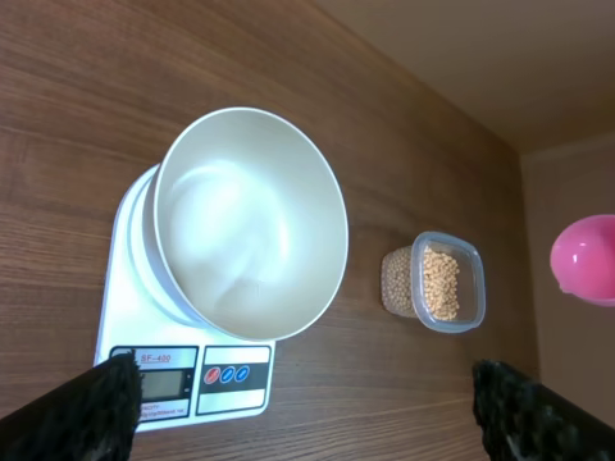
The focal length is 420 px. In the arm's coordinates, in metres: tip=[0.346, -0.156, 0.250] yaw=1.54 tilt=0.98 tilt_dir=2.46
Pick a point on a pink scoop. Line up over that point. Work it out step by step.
Pink scoop: at (605, 255)
Spot straight below the gripper: (59, 351)
Offset right in the image ≈ 0.348 m
Offset up in the image ≈ 0.082 m
Image right, in the arm's axes = (cos(yaw), sin(yaw)) = (cos(1.54), sin(1.54)) = (0.031, 1.000)
Image up, in the arm's axes = (-sin(yaw), cos(yaw)) = (-1.000, 0.031)
Move = offset right × image right + offset up × image up = 0.348 × (0.031, 1.000) + 0.082 × (-1.000, 0.031) = (-0.071, 0.351) m
Goal = tip + move = (0.346, -0.156) + (-0.071, 0.351) = (0.275, 0.195) m
Distance to move = √((-0.071)² + 0.351²) = 0.358 m
Lined up already (within 0.02 m)? 0.358 ≥ 0.02, so no
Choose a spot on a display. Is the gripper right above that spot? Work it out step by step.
Display: at (160, 382)
Spot straight below the gripper: (59, 351)
Offset right in the image ≈ 0.067 m
Offset up in the image ≈ -0.022 m
Image right, in the arm's axes = (cos(yaw), sin(yaw)) = (cos(1.54), sin(1.54)) = (0.031, 1.000)
Image up, in the arm's axes = (-sin(yaw), cos(yaw)) = (-1.000, 0.031)
Move = offset right × image right + offset up × image up = 0.067 × (0.031, 1.000) + (-0.022) × (-1.000, 0.031) = (0.024, 0.066) m
Goal = tip + move = (0.346, -0.156) + (0.024, 0.066) = (0.370, -0.090) m
Distance to move = √(0.024² + 0.066²) = 0.070 m
Lined up (within 0.02 m)? 0.070 ≥ 0.02, so no
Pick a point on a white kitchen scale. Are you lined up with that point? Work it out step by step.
White kitchen scale: at (206, 369)
Spot straight below the gripper: (59, 351)
Offset right in the image ≈ 0.104 m
Offset up in the image ≈ -0.014 m
Image right, in the arm's axes = (cos(yaw), sin(yaw)) = (cos(1.54), sin(1.54)) = (0.031, 1.000)
Image up, in the arm's axes = (-sin(yaw), cos(yaw)) = (-1.000, 0.031)
Move = offset right × image right + offset up × image up = 0.104 × (0.031, 1.000) + (-0.014) × (-1.000, 0.031) = (0.017, 0.104) m
Goal = tip + move = (0.346, -0.156) + (0.017, 0.104) = (0.363, -0.052) m
Distance to move = √(0.017² + 0.104²) = 0.105 m
Lined up (within 0.02 m)? 0.105 ≥ 0.02, so no
